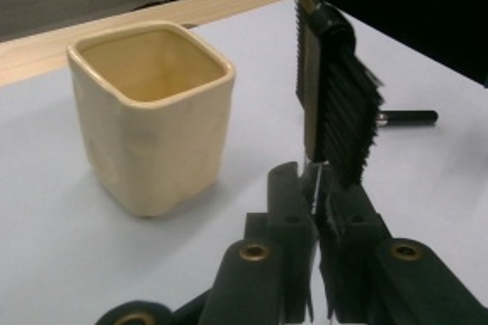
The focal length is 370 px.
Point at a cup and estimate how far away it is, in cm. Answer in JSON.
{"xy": [152, 77], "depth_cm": 27.9}
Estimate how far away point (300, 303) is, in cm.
8.1
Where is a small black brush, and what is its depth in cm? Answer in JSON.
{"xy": [337, 85], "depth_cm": 7.4}
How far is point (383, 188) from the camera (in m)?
0.35
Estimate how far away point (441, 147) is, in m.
0.42
